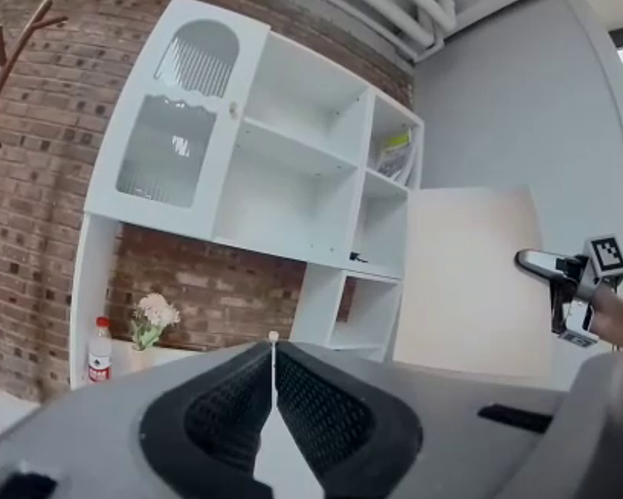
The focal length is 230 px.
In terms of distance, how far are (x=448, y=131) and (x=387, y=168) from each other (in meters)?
0.53

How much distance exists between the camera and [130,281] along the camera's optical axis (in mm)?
658

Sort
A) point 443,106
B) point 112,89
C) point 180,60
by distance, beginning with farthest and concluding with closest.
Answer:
point 443,106
point 112,89
point 180,60

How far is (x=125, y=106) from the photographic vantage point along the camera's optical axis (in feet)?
1.16

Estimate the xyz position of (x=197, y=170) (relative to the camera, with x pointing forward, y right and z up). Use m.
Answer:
(0.460, -0.255, 0.180)

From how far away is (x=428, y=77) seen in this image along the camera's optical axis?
121.2cm

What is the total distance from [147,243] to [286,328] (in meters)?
0.67

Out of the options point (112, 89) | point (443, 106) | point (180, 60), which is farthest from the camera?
point (443, 106)

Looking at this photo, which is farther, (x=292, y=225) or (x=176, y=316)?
(x=292, y=225)

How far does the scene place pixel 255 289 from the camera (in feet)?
2.95

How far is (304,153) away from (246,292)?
56.5 cm

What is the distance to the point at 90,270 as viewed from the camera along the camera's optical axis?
1.346ft

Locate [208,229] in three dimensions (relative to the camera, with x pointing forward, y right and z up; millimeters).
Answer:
(486, -233, 43)

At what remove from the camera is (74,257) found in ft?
1.79

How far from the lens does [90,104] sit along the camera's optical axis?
1.631 ft

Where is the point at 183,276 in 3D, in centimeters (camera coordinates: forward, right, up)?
(75.5, -45.8, -10.8)

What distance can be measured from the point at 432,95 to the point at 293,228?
121.9 cm

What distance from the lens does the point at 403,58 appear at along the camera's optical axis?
125.4 cm

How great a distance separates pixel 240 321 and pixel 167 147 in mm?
698

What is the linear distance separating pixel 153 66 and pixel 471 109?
1.39 m

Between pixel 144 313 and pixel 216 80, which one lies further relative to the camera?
pixel 144 313

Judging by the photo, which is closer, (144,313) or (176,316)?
(144,313)

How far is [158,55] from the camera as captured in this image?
36.7cm
